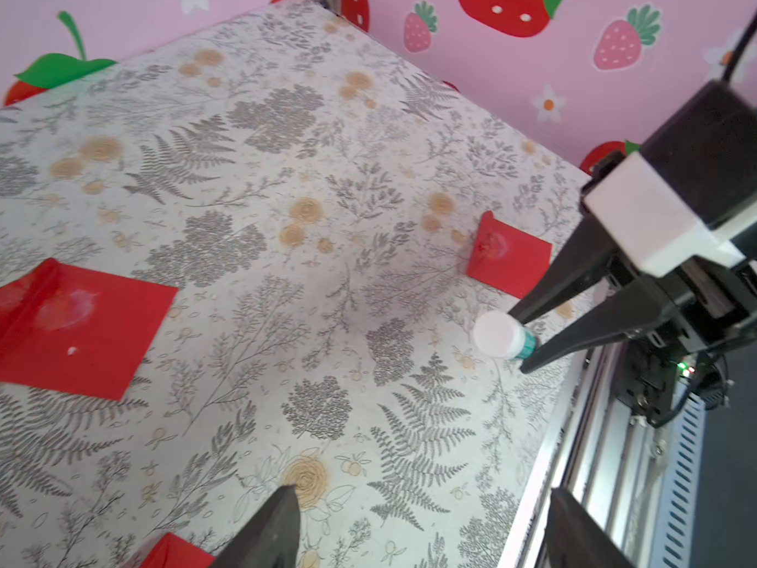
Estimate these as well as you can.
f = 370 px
- In a sideways sweep starting at the far left edge of the camera view, does the gripper line up with the red envelope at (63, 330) after or before its current spot?
= before
- Rotating the image by a half turn, which half holds the red envelope, right or left?
= right
